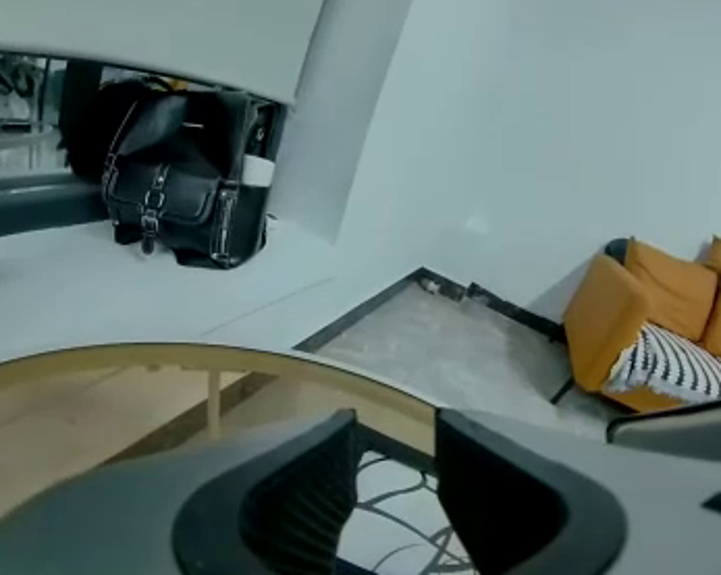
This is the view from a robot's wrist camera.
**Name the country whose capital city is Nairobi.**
Kenya

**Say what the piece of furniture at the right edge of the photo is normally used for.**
Sitting or lounging

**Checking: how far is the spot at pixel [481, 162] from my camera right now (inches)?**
55.1 inches

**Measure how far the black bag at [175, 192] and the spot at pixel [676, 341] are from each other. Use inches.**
63.1 inches

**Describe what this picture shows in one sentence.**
A gripper with dark fingers is over a round glass-topped table in a room with pale walls, with a black buckled bag on a white ledge and an orange sofa on the right.

